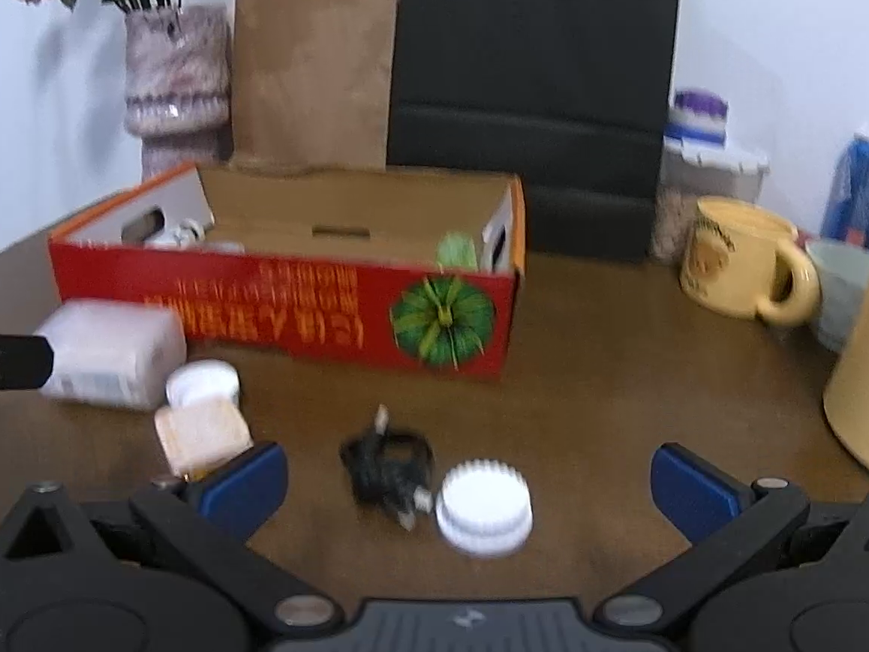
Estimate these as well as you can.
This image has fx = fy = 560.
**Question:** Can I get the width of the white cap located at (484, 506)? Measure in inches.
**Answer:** 1.5 in

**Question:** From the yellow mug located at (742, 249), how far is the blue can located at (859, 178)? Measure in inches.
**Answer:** 9.9 in

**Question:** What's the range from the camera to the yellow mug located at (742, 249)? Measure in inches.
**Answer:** 16.3 in

